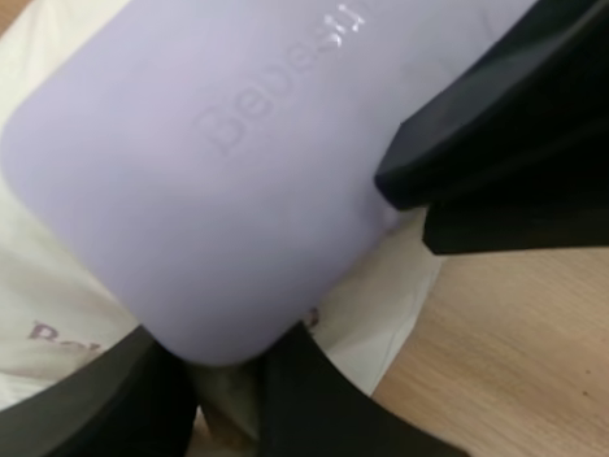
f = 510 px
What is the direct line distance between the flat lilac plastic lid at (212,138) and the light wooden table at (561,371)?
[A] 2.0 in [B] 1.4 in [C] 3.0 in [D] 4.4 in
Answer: [D]
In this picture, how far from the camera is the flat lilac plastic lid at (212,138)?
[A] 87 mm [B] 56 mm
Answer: [A]
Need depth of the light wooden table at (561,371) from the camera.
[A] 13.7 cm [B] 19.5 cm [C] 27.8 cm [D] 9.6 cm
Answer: [A]
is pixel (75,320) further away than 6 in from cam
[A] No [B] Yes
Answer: [A]
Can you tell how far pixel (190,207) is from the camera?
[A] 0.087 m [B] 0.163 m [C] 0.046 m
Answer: [A]
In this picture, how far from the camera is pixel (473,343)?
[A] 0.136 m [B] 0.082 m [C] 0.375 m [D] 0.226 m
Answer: [A]
